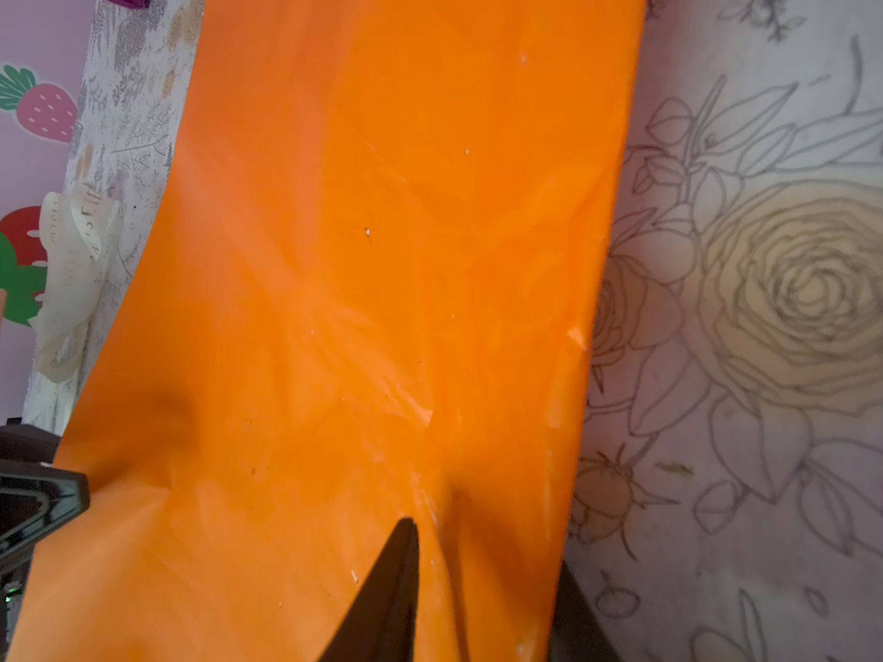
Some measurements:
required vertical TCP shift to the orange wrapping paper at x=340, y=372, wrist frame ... Up 16 mm.
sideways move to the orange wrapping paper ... Left 38 mm.
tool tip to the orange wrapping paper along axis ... 42 mm.
